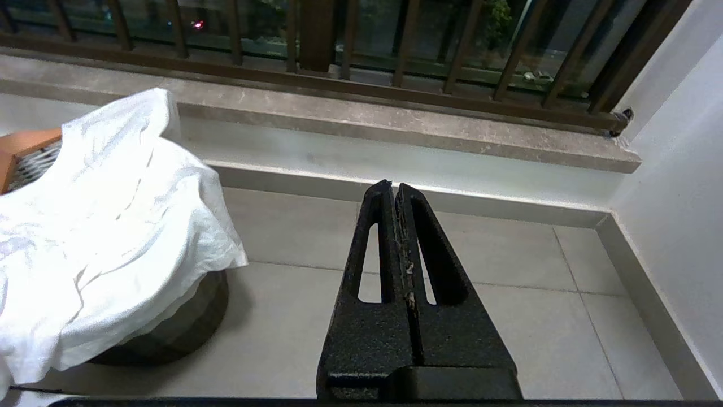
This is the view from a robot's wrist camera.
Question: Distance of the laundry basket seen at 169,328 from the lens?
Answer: Roughly 23 in.

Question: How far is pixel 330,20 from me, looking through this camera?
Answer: About 33 in.

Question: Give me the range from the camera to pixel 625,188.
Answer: Its depth is about 40 in.

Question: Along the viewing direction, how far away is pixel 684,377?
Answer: I'd estimate 33 in.

